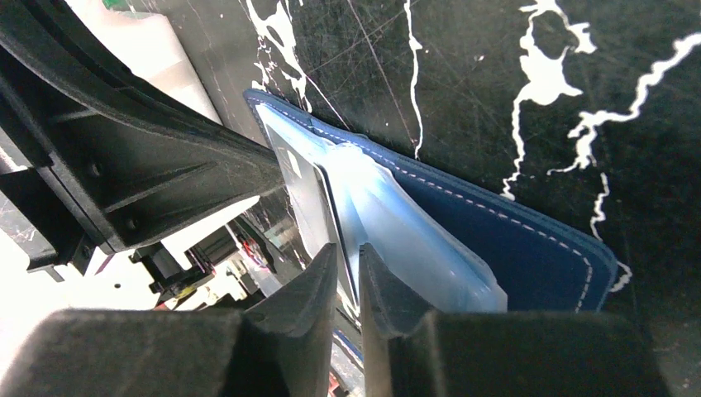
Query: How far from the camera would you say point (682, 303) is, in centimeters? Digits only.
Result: 6.4
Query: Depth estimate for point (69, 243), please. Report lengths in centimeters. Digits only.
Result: 14.2
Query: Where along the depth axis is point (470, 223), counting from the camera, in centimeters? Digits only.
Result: 9.2
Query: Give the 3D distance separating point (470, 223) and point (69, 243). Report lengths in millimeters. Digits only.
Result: 152
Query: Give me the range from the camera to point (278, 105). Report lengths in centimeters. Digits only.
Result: 14.9
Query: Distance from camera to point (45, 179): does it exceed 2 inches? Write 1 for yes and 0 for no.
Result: 1
